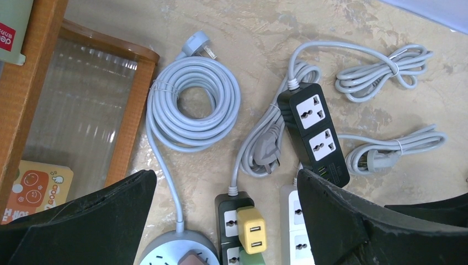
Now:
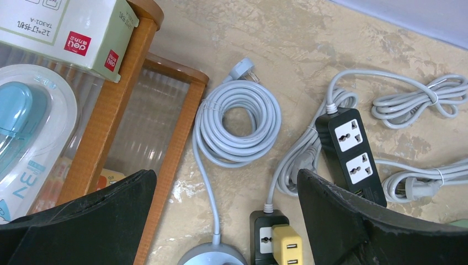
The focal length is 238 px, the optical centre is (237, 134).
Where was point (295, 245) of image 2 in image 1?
[258, 228]
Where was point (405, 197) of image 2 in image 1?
[367, 169]
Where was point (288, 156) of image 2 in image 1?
[250, 136]
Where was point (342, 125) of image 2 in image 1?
[304, 101]
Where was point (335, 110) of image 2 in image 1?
[296, 86]
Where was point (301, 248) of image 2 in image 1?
[264, 230]
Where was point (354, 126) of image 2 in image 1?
[316, 102]
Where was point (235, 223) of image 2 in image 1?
[200, 208]
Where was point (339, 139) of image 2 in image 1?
[301, 116]
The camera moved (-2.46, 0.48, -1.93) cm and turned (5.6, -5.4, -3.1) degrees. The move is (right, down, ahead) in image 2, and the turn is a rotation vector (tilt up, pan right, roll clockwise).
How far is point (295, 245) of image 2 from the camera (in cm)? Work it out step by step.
Match in image 1: (258, 228)
Lens distortion: small
With the camera's turn undone = (258, 228) rotated by (-5.6, 5.4, 3.1) degrees = (276, 259)
Parallax in x = 276 - 295 = -19 px
Pixels from centre = 276 - 237 = 39 px
Depth = (focal length × move right - pixels from centre × move ahead) / parallax = (238 × (-2.46) - 39 × (-1.93)) / (-19) = (-585.48 - (-75.27)) / (-19) = -510.21 / (-19) = 26.9 cm
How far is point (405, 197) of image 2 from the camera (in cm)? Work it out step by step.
Match in image 1: (367, 169)
Lens distortion: small
With the camera's turn undone = (367, 169) rotated by (-5.6, 5.4, 3.1) degrees = (398, 204)
Parallax in x = 398 - 405 = -7 px, too small to triangulate
Depth ≈ 34.8 cm
